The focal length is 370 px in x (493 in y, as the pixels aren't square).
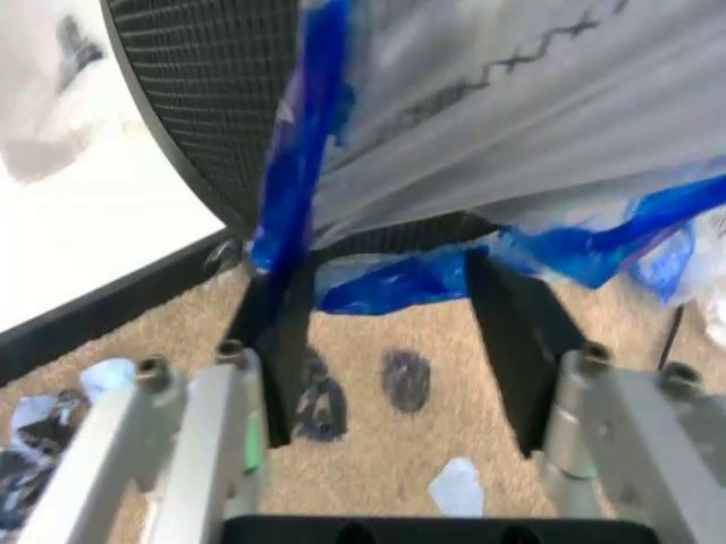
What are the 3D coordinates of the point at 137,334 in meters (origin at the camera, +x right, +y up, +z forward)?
(-0.251, -0.051, 0.416)

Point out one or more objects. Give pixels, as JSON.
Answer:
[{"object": "mesh", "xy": [193, 102]}]

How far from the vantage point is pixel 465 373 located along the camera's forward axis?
47.4cm

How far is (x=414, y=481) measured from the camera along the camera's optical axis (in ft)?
1.316

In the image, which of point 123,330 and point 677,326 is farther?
point 677,326

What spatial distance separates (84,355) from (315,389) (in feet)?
0.820

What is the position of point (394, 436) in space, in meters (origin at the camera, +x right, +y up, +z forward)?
(0.038, -0.137, 0.419)

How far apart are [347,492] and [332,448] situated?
0.122 feet

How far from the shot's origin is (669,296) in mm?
552

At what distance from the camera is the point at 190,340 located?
16.73 inches

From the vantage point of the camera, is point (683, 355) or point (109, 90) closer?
point (109, 90)

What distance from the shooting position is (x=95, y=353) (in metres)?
0.399

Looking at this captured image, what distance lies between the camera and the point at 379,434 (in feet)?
1.368

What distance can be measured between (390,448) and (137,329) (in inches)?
11.95

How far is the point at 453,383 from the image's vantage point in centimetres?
46.4

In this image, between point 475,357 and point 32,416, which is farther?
point 475,357

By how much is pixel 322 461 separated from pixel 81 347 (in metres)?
0.277

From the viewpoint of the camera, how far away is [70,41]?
225mm
